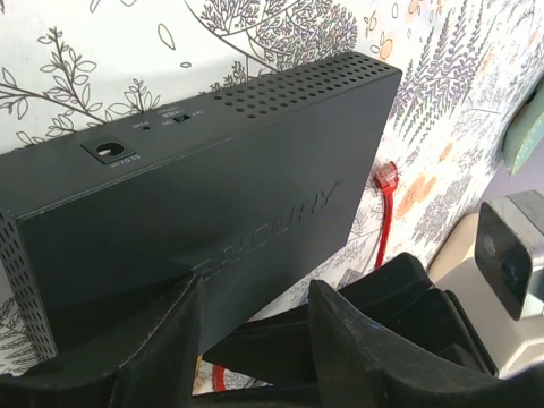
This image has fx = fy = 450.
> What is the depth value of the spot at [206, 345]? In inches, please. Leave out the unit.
7.0
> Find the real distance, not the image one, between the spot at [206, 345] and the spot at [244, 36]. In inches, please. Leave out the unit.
4.6
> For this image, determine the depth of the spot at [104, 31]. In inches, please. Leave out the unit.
4.3
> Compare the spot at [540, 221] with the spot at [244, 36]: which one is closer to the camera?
spot at [244, 36]
